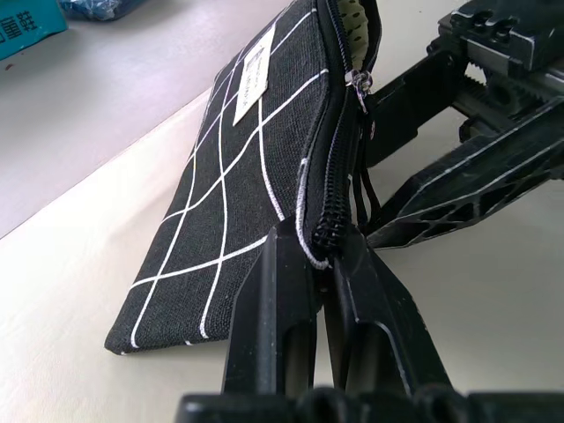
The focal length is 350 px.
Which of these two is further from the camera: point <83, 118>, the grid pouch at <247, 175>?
Point <83, 118>.
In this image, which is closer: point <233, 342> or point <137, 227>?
Point <233, 342>, it seems.
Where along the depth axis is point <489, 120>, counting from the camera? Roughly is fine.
Its depth is about 13 cm.
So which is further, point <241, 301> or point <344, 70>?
That's point <344, 70>.
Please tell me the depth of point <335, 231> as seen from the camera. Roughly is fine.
It's about 8 cm away.
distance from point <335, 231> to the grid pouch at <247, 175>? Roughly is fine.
That's roughly 7 cm.
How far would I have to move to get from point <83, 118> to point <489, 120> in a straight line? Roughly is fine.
Estimated: 26 cm.
